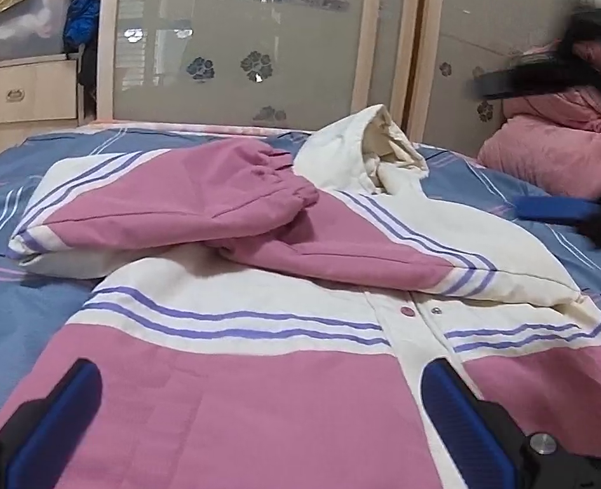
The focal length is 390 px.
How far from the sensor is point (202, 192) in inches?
14.50

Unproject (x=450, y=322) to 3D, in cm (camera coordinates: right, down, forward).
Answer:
(13.9, 7.1, 33.7)

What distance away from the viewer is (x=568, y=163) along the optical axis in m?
0.784

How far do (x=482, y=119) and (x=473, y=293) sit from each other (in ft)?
3.825

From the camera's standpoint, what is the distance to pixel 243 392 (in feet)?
0.711

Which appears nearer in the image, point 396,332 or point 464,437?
point 464,437

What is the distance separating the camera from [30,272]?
0.915ft

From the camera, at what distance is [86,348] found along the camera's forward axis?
0.687 ft

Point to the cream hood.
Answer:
(371, 151)

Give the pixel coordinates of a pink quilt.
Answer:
[571,144]

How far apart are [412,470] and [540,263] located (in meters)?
0.312

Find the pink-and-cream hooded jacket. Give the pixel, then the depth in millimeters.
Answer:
[234, 418], 197 millimeters

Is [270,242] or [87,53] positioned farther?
[87,53]

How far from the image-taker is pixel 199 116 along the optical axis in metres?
1.103

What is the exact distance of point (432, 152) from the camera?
1042 millimetres

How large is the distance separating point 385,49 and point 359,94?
18.6 centimetres

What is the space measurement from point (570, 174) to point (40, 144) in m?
1.239

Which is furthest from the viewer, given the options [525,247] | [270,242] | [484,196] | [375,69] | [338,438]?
[375,69]

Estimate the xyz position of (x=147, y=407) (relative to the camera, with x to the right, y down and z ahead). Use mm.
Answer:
(-82, 90, 189)

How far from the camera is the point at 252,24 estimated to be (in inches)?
39.61
